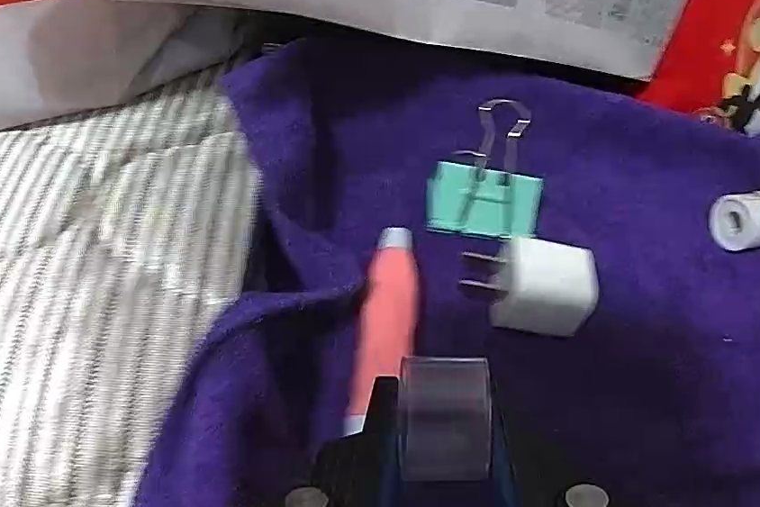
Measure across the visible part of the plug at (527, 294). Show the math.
Actual span ≈ 3.2 cm
Opposite edges: (522, 330), (537, 239)
Span in pixels = sqrt((537 - 522)^2 + (330 - 239)^2) = 92 px
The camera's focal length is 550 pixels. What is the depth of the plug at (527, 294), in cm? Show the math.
Distance from the camera = focal length * actual span / span in pixels = 550 * 3.2 / 92 = 19.1 cm
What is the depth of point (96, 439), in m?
0.13
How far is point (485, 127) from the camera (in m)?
0.25
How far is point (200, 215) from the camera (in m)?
0.20
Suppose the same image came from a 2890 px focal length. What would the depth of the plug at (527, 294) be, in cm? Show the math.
Distance from the camera = focal length * actual span / span in pixels = 2890 * 3.2 / 92 = 100.5 cm
